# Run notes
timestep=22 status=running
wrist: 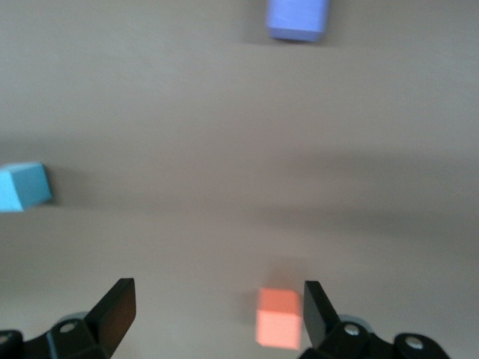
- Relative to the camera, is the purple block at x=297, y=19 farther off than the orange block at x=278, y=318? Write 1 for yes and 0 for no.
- 0
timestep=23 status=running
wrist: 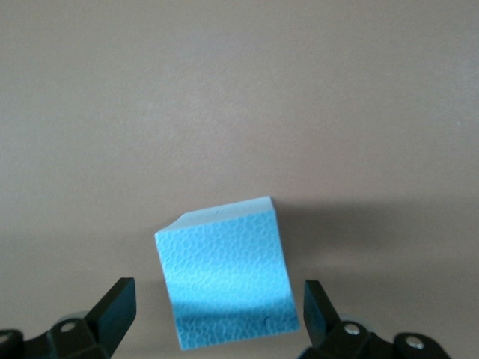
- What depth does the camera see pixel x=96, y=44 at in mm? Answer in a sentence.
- The distance between the lens and pixel x=96, y=44 is 188 mm.
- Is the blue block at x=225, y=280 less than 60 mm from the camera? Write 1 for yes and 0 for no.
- 0
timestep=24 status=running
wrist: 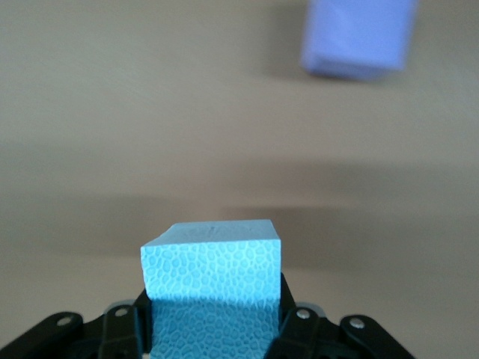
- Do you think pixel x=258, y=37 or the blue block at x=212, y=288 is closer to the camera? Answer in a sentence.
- Of pixel x=258, y=37 and the blue block at x=212, y=288, the camera is closer to the blue block at x=212, y=288.
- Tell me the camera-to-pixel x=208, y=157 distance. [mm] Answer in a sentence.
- The estimated depth of pixel x=208, y=157 from the camera is 269 mm.
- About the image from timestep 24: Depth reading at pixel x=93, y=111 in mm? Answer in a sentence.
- Pixel x=93, y=111 has a depth from the camera of 262 mm.
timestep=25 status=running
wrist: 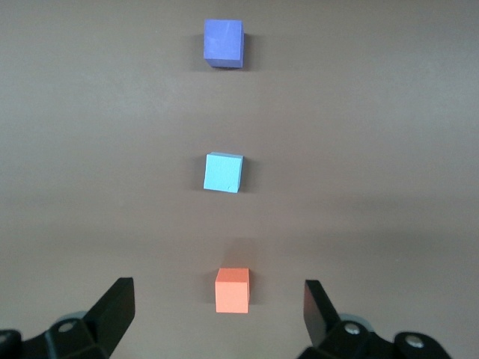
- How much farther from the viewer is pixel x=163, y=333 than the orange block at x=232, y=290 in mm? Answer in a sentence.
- From the viewpoint, pixel x=163, y=333 is farther than the orange block at x=232, y=290 by approximately 87 mm.
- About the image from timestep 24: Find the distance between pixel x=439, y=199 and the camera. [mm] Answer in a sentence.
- The depth of pixel x=439, y=199 is 274 mm.
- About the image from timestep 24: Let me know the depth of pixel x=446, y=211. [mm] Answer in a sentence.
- Pixel x=446, y=211 is at a depth of 277 mm.
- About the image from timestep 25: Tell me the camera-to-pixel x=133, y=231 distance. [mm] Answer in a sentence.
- Pixel x=133, y=231 appears at a camera distance of 583 mm.
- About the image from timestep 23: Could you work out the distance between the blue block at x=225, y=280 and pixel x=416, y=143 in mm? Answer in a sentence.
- A straight line from the blue block at x=225, y=280 to pixel x=416, y=143 would be 141 mm long.
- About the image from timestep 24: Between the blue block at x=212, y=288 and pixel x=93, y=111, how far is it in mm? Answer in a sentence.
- Between pixel x=93, y=111 and the blue block at x=212, y=288, the distance is 217 mm.
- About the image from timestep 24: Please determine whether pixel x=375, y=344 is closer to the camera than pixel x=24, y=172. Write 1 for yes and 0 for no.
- 1
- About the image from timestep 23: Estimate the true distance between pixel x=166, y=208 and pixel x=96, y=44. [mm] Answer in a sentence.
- The estimated distance from pixel x=96, y=44 to pixel x=166, y=208 is 117 mm.
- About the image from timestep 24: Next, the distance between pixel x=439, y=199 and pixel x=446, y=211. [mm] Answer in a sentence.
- The distance of pixel x=439, y=199 from pixel x=446, y=211 is about 16 mm.
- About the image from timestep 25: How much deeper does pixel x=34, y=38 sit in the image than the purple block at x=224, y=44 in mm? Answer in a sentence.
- Seen from the camera, pixel x=34, y=38 lies further off than the purple block at x=224, y=44 by about 70 mm.
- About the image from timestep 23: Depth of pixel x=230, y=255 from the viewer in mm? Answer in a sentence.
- Pixel x=230, y=255 sits 136 mm from the camera.
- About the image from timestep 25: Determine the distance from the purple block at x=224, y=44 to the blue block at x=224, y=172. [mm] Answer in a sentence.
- The purple block at x=224, y=44 and the blue block at x=224, y=172 sit about 206 mm from each other.
